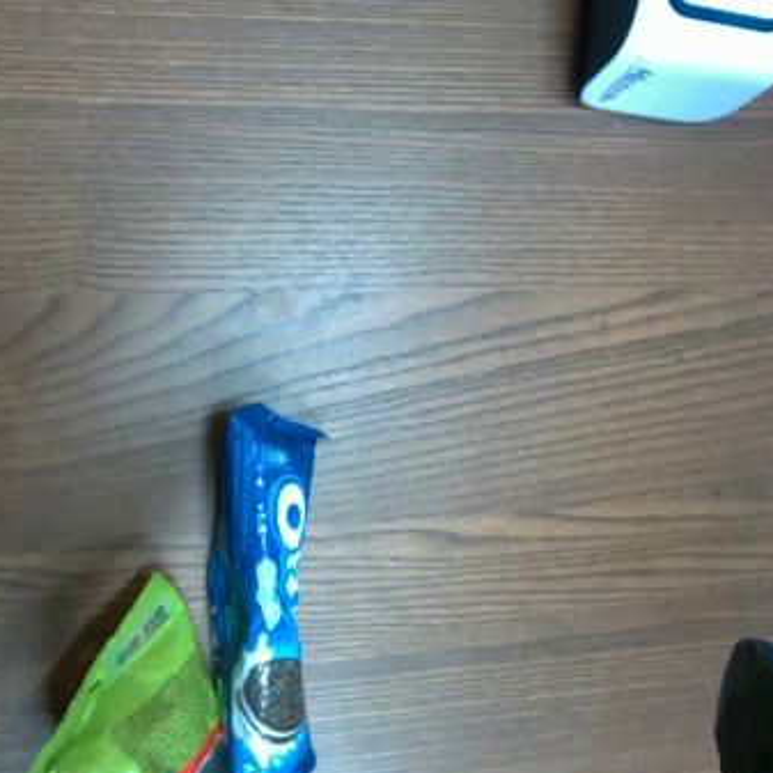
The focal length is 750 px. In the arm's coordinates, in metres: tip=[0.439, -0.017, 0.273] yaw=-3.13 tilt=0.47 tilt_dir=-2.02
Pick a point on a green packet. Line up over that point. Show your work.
Green packet: pixel (125, 771)
Going straight down, the gripper lands at: (195, 461)
Offset right in the picture ≈ -0.031 m
Offset up in the picture ≈ -0.120 m
Picture right, in the arm's axes = (cos(yaw), sin(yaw)) = (cos(-3.13), sin(-3.13)) = (-1.000, -0.012)
Picture up, in the arm's axes = (-sin(yaw), cos(yaw)) = (0.012, -1.000)
Move = offset right × picture right + offset up × picture up = -0.031 × (-1.000, -0.012) + (-0.120) × (0.012, -1.000) = (0.030, 0.120) m
Goal = tip + move = (0.439, -0.017) + (0.030, 0.120) = (0.469, 0.103) m
Length of the move = √(0.030² + 0.120²) = 0.124 m
Lined up before moving (within 0.02 m)? 0.124 ≥ 0.02, so no
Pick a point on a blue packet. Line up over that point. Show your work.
Blue packet: pixel (267, 443)
Going straight down, the gripper lands at: (195, 461)
Offset right in the picture ≈ 0.029 m
Offset up in the picture ≈ 0.012 m
Picture right, in the arm's axes = (cos(yaw), sin(yaw)) = (cos(-3.13), sin(-3.13)) = (-1.000, -0.012)
Picture up, in the arm's axes = (-sin(yaw), cos(yaw)) = (0.012, -1.000)
Move = offset right × picture right + offset up × picture up = 0.029 × (-1.000, -0.012) + 0.012 × (0.012, -1.000) = (-0.029, -0.012) m
Goal = tip + move = (0.439, -0.017) + (-0.029, -0.012) = (0.410, -0.029) m
Length of the move = √((-0.029)² + (-0.012)²) = 0.031 m
Lined up before moving (within 0.02 m)? 0.031 ≥ 0.02, so no
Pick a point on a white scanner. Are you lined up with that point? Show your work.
White scanner: pixel (686, 58)
Going straight down, the gripper lands at: (195, 461)
Offset right in the picture ≈ 0.224 m
Offset up in the picture ≈ 0.192 m
Picture right, in the arm's axes = (cos(yaw), sin(yaw)) = (cos(-3.13), sin(-3.13)) = (-1.000, -0.012)
Picture up, in the arm's axes = (-sin(yaw), cos(yaw)) = (0.012, -1.000)
Move = offset right × picture right + offset up × picture up = 0.224 × (-1.000, -0.012) + 0.192 × (0.012, -1.000) = (-0.222, -0.195) m
Goal = tip + move = (0.439, -0.017) + (-0.222, -0.195) = (0.217, -0.212) m
Length of the move = √((-0.222)² + (-0.195)²) = 0.295 m
Lined up (within 0.02 m)? 0.295 ≥ 0.02, so no
